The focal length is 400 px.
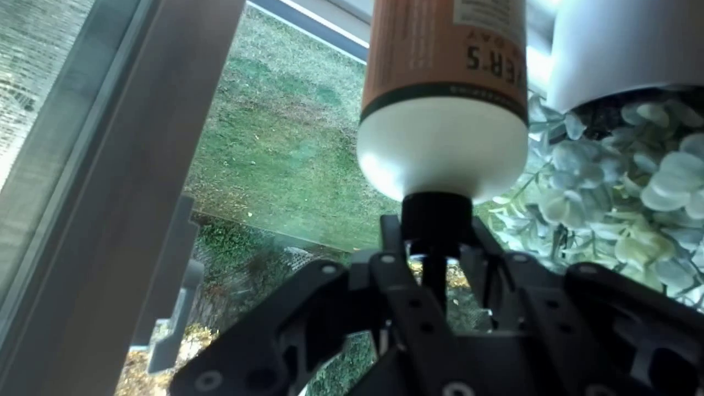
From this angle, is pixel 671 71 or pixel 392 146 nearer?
pixel 392 146

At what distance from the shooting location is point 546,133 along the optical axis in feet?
0.730

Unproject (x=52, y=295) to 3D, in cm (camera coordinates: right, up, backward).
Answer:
(-9.8, -3.1, -13.0)

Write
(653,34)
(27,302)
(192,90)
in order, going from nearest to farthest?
(27,302) → (192,90) → (653,34)

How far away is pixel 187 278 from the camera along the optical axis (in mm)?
175

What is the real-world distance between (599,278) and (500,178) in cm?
5.1

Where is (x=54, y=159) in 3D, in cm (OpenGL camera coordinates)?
(-14.1, 1.9, -18.9)

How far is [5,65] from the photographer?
19.1 centimetres

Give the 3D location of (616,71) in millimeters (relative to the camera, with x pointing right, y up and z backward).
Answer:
(131, 64, -202)

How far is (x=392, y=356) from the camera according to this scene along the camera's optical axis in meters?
0.087

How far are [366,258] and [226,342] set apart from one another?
5.7 centimetres

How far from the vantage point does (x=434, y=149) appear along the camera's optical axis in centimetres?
14.5

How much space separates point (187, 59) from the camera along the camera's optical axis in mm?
171

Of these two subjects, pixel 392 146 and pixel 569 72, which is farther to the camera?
pixel 569 72

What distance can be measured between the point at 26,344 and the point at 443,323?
12.7cm

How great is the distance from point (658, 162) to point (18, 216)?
0.287 m

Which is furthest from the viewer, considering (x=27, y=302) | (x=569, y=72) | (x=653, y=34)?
(x=569, y=72)

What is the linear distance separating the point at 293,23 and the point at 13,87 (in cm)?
15.9

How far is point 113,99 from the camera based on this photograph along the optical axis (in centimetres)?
15.4

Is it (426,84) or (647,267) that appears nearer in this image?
(426,84)

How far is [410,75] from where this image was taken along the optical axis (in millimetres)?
145

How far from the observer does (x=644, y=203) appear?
178mm

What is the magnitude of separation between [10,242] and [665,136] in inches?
11.84
